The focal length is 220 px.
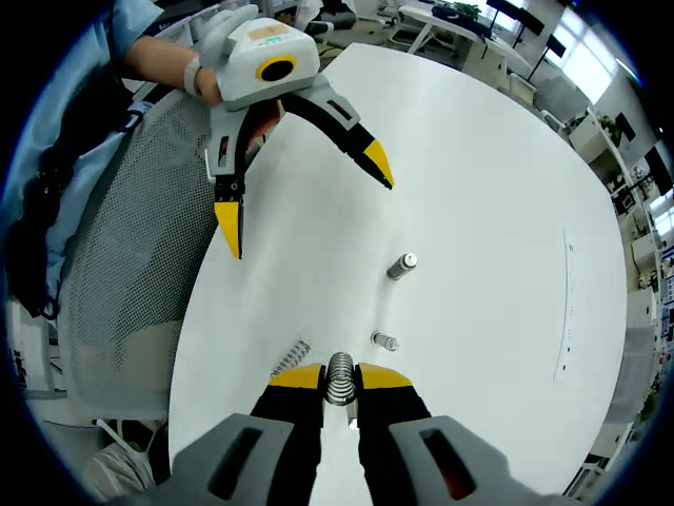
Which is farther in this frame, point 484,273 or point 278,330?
point 484,273

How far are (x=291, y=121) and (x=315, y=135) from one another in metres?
0.057

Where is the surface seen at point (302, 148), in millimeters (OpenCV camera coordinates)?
(-56, -163, 290)

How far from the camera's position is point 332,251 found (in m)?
0.251

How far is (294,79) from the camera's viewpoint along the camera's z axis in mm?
125

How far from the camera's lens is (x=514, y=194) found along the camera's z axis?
11.29 inches

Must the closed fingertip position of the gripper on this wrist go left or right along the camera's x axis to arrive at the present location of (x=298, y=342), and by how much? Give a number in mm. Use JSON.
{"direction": "left", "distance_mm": 50}

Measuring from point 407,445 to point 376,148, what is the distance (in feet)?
0.692

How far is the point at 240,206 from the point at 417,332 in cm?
22.0

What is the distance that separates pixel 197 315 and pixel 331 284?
17.1 cm

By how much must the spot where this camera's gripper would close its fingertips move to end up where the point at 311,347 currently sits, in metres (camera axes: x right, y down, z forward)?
(-0.036, 0.031, 0.098)

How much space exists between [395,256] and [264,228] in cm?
15.9

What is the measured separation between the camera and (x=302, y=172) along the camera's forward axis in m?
0.278

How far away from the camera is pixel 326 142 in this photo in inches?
11.54

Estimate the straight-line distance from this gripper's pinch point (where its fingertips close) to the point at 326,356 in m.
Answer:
0.106

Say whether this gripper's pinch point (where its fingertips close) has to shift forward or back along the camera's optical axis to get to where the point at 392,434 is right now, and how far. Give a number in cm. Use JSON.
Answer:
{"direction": "back", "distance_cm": 7.6}

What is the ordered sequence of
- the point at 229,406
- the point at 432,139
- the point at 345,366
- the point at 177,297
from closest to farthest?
the point at 345,366
the point at 229,406
the point at 177,297
the point at 432,139

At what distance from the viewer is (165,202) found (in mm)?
218

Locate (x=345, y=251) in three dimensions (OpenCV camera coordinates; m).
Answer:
(0.005, -0.011, 0.252)

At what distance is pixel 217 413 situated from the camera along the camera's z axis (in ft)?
0.639

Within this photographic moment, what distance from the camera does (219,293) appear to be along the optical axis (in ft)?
0.769

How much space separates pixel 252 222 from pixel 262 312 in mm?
110

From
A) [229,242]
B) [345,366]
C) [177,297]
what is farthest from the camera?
[177,297]

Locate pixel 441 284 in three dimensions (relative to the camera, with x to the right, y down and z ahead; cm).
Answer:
(11.9, 2.8, 24.5)

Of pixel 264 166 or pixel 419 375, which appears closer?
pixel 419 375

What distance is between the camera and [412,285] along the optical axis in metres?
0.244

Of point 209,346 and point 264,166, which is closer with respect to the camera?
point 209,346
